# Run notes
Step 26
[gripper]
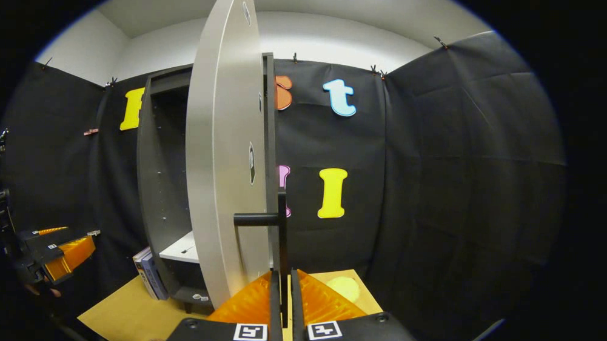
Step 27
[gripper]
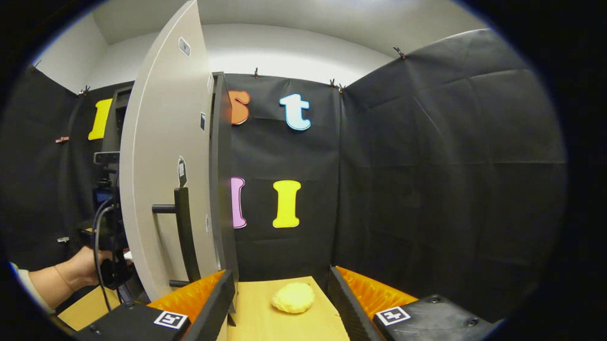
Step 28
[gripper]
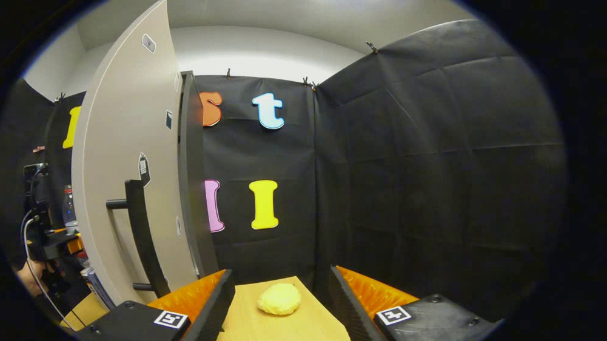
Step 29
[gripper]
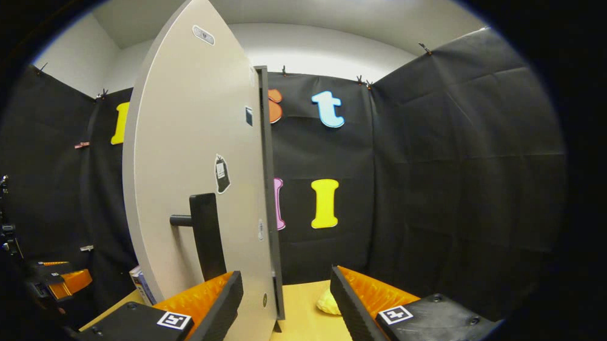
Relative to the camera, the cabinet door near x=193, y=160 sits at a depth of 161 mm.
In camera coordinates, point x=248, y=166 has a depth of 309 mm.
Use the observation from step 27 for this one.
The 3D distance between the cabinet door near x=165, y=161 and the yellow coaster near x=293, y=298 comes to 609 mm.
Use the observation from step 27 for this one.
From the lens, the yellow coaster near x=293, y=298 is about 506 mm away.
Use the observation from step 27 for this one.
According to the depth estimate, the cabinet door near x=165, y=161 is 150 mm from the camera.
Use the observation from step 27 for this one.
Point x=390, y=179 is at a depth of 745 mm.
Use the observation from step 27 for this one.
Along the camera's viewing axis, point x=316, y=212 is 1020 mm out.
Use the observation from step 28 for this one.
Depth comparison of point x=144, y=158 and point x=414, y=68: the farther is point x=414, y=68.
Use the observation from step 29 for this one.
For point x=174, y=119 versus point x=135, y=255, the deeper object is point x=135, y=255.
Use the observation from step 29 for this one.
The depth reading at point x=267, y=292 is 319 mm.
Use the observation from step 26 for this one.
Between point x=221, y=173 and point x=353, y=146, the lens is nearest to point x=221, y=173.
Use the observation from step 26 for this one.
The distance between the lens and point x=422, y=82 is 681 mm.
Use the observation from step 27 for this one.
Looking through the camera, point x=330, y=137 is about 1076 mm away.
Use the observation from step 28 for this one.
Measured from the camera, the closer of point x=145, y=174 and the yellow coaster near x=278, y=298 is point x=145, y=174.
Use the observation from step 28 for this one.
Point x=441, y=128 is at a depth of 478 mm.
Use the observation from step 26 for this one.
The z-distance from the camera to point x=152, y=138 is 376 mm.
